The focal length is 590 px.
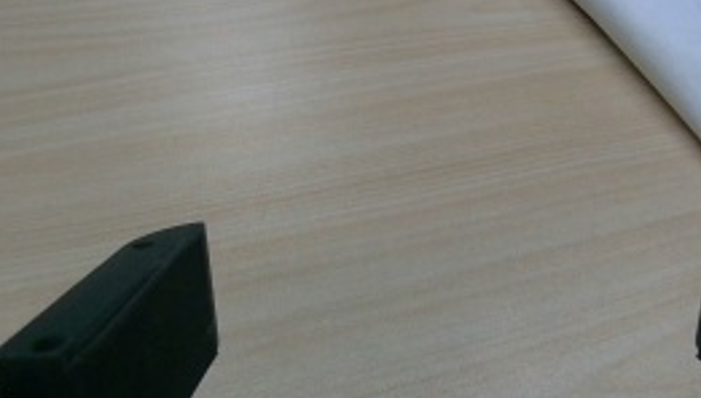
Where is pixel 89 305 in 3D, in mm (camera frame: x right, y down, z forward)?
(-30, 12, 71)

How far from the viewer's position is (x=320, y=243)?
0.570ft

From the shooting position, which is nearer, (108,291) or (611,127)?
(108,291)

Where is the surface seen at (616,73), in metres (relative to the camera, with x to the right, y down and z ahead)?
(0.110, -0.052, 0.231)

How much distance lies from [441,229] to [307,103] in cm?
7.4

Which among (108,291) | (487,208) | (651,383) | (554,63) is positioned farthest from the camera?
(554,63)

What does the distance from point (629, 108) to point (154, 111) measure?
0.177 metres

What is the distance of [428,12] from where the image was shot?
0.262m

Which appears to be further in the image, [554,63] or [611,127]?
[554,63]

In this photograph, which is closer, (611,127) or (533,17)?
(611,127)

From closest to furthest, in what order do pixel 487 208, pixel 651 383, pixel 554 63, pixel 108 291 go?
pixel 108 291 < pixel 651 383 < pixel 487 208 < pixel 554 63

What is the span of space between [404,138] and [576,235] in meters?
0.067

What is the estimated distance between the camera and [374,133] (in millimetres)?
207

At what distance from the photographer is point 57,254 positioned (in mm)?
172

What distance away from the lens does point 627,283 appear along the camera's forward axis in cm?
16.2

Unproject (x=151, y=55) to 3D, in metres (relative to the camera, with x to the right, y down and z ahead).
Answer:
(-0.077, -0.056, 0.238)

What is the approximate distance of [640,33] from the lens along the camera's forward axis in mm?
228

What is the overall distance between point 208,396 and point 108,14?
18.2cm

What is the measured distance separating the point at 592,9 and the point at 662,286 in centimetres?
14.4

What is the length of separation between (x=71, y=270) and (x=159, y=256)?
10.2 centimetres

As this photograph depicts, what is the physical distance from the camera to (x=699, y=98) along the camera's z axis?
0.673ft

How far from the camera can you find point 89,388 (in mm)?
64

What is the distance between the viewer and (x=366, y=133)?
0.207 m
